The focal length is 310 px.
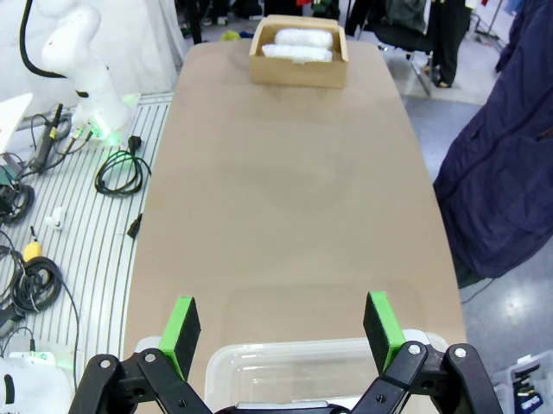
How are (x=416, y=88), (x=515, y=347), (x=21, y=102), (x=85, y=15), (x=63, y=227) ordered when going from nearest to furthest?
(x=85, y=15) < (x=63, y=227) < (x=21, y=102) < (x=515, y=347) < (x=416, y=88)

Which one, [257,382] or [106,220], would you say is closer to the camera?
[257,382]

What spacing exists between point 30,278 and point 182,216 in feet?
1.553

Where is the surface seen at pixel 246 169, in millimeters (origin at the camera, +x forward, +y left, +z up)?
(641, 62, 91)

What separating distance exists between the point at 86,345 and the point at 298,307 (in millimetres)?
496

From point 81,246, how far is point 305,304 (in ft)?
1.926

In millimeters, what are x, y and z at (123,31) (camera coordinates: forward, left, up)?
(1534, 931, 1110)

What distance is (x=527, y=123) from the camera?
17.06 inches

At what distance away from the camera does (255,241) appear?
561 mm

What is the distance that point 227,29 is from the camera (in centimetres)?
250.3

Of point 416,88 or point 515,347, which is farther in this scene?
point 416,88

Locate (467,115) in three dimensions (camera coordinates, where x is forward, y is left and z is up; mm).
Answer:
(2079, -1499, 775)

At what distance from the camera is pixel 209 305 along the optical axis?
1.654 ft

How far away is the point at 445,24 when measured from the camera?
184.0 cm

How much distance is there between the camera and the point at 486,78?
94.01 inches

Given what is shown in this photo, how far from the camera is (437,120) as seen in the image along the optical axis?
2.023 metres

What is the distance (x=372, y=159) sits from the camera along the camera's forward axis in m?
0.652

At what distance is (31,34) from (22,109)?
3.342 feet

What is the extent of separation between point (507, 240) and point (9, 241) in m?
1.263

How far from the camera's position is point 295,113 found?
72.1 cm

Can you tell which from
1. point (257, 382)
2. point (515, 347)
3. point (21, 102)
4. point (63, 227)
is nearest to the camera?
point (257, 382)

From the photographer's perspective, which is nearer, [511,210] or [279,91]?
[511,210]

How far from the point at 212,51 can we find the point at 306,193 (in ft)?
1.933
